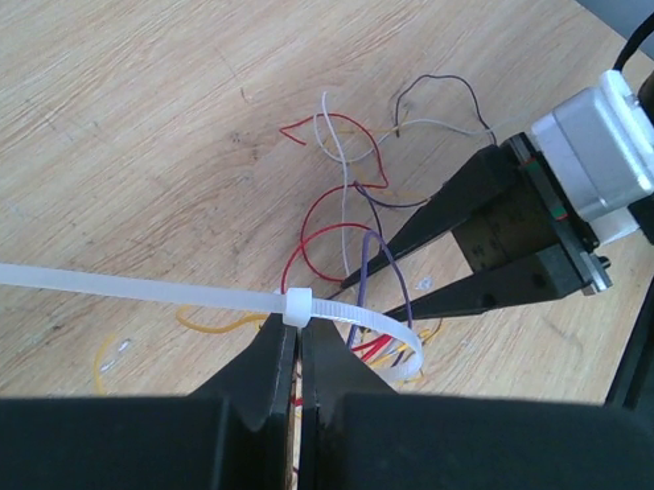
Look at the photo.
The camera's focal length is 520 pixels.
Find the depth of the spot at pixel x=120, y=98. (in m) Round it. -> Approximately 0.38 m.
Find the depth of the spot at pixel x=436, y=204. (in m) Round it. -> Approximately 0.27 m.
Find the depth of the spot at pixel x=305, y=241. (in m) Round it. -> Approximately 0.38 m.
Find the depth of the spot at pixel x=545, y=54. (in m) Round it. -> Approximately 0.56 m.
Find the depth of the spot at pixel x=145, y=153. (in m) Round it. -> Approximately 0.37 m.
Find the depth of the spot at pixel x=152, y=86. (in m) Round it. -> Approximately 0.40 m.
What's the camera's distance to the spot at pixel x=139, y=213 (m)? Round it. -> Approximately 0.35 m.
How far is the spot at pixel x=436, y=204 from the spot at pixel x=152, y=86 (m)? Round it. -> Approximately 0.25 m.
